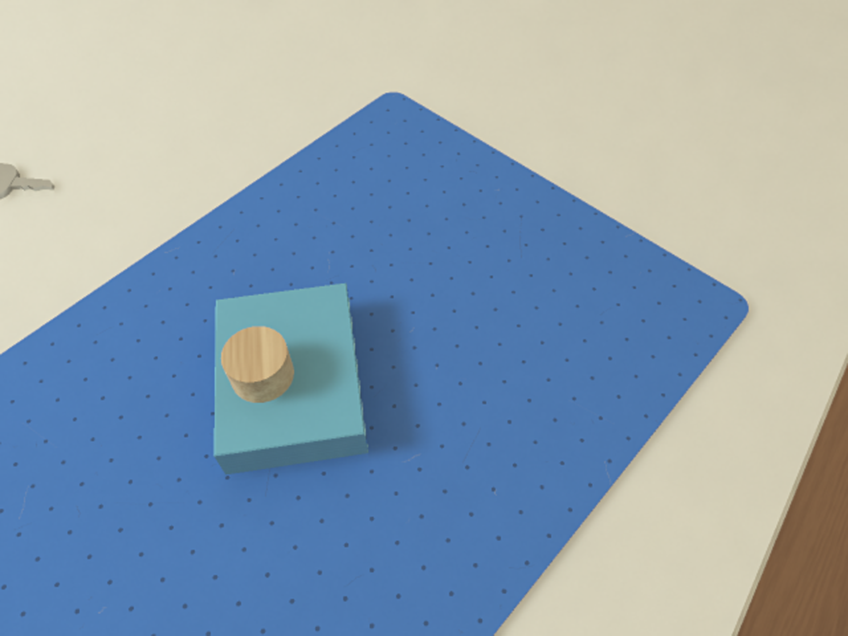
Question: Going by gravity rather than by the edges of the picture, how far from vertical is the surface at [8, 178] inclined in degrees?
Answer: 87

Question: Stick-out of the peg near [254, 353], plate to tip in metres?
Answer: 0.016

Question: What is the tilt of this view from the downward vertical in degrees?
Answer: 34

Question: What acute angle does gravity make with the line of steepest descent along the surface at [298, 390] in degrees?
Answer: 90

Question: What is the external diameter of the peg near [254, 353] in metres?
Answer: 0.024

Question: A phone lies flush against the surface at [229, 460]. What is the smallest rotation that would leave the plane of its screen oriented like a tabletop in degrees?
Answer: 89

